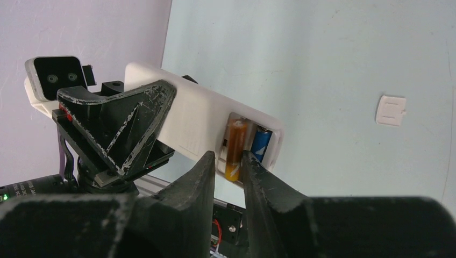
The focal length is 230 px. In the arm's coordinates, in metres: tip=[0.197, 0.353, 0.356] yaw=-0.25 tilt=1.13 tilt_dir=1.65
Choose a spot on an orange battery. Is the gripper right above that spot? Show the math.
Orange battery: pixel (236, 148)
Where the gripper would land: (229, 156)
Gap right in the image ≈ 0.008 m
Gap up in the image ≈ 0.005 m
Image right, in the arm's axes = (cos(yaw), sin(yaw)) = (cos(-0.25), sin(-0.25)) = (0.969, -0.247)
Image up, in the arm's axes = (-sin(yaw), cos(yaw)) = (0.247, 0.969)
Move = gap right × image right + gap up × image up = 0.008 × (0.969, -0.247) + 0.005 × (0.247, 0.969) = (0.009, 0.003) m
Goal = tip + move = (0.197, 0.353) + (0.009, 0.003) = (0.206, 0.356) m
Length of the move = √(0.009² + 0.003²) = 0.009 m
Lined up (within 0.02 m)? 0.009 < 0.02, so yes
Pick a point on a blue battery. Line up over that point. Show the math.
Blue battery: pixel (261, 143)
Where the gripper would land: (229, 156)
Gap right in the image ≈ 0.022 m
Gap up in the image ≈ 0.008 m
Image right, in the arm's axes = (cos(yaw), sin(yaw)) = (cos(-0.25), sin(-0.25)) = (0.969, -0.247)
Image up, in the arm's axes = (-sin(yaw), cos(yaw)) = (0.247, 0.969)
Move = gap right × image right + gap up × image up = 0.022 × (0.969, -0.247) + 0.008 × (0.247, 0.969) = (0.023, 0.002) m
Goal = tip + move = (0.197, 0.353) + (0.023, 0.002) = (0.220, 0.355) m
Length of the move = √(0.023² + 0.002²) = 0.023 m
Lined up before moving (within 0.02 m)? 0.023 ≥ 0.02, so no
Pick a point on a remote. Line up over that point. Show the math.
Remote: pixel (188, 115)
Where the gripper would land: (229, 156)
Gap right in the image ≈ -0.027 m
Gap up in the image ≈ 0.028 m
Image right, in the arm's axes = (cos(yaw), sin(yaw)) = (cos(-0.25), sin(-0.25)) = (0.969, -0.247)
Image up, in the arm's axes = (-sin(yaw), cos(yaw)) = (0.247, 0.969)
Move = gap right × image right + gap up × image up = -0.027 × (0.969, -0.247) + 0.028 × (0.247, 0.969) = (-0.019, 0.034) m
Goal = tip + move = (0.197, 0.353) + (-0.019, 0.034) = (0.178, 0.387) m
Length of the move = √((-0.019)² + 0.034²) = 0.039 m
Lined up before moving (within 0.02 m)? 0.039 ≥ 0.02, so no
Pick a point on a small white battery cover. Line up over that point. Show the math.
Small white battery cover: pixel (391, 110)
Where the gripper would land: (229, 156)
Gap right in the image ≈ 0.094 m
Gap up in the image ≈ 0.084 m
Image right, in the arm's axes = (cos(yaw), sin(yaw)) = (cos(-0.25), sin(-0.25)) = (0.969, -0.247)
Image up, in the arm's axes = (-sin(yaw), cos(yaw)) = (0.247, 0.969)
Move = gap right × image right + gap up × image up = 0.094 × (0.969, -0.247) + 0.084 × (0.247, 0.969) = (0.112, 0.058) m
Goal = tip + move = (0.197, 0.353) + (0.112, 0.058) = (0.309, 0.411) m
Length of the move = √(0.112² + 0.058²) = 0.126 m
Lined up before moving (within 0.02 m)? 0.126 ≥ 0.02, so no
